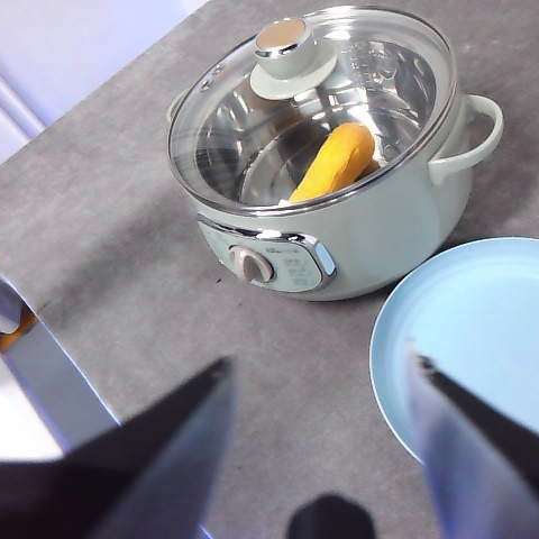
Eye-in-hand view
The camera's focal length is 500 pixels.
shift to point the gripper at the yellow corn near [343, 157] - right: 0.7 inches and up: 0.1 inches
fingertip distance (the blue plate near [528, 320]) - 11.7 inches
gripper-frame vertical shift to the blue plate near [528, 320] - down: 4.1 inches
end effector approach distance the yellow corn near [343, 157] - 12.7 inches
